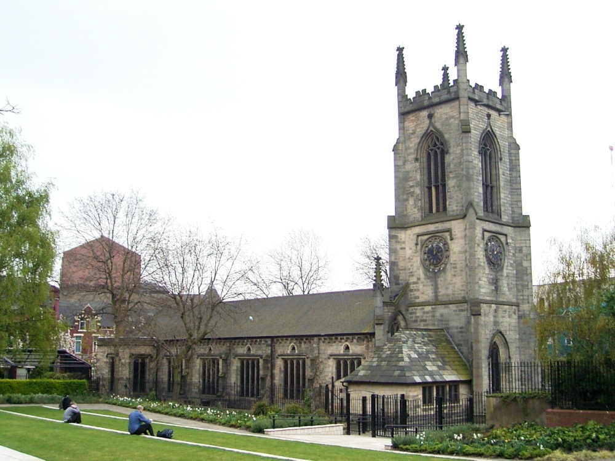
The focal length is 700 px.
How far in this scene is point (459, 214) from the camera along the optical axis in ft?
124

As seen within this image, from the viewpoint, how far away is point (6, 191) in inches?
1398

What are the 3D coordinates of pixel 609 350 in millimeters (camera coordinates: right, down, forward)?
(11742, 4680, 27312)

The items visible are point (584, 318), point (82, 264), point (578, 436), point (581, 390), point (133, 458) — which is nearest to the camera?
point (133, 458)

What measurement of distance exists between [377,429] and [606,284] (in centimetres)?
1241

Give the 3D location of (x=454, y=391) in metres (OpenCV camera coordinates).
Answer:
(7.09, 7.78, 33.94)

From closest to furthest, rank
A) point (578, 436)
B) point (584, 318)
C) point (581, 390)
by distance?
point (578, 436), point (581, 390), point (584, 318)

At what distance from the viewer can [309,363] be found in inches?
1662

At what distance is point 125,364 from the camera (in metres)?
52.2

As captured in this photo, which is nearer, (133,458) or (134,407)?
(133,458)

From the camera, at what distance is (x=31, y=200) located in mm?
36938

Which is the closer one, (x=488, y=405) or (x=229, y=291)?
(x=488, y=405)

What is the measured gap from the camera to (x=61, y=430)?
21484 millimetres

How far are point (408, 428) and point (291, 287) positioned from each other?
1782 inches

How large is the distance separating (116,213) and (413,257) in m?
18.9

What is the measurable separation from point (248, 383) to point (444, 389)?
16601 mm

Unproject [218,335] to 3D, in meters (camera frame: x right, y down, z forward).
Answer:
(-6.12, 7.22, 48.00)

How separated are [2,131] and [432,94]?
23401 mm

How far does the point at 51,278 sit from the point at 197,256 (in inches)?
350

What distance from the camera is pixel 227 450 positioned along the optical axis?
17391 mm

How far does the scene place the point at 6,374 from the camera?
45.9 meters

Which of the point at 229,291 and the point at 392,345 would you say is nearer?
the point at 392,345

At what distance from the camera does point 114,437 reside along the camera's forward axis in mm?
19578
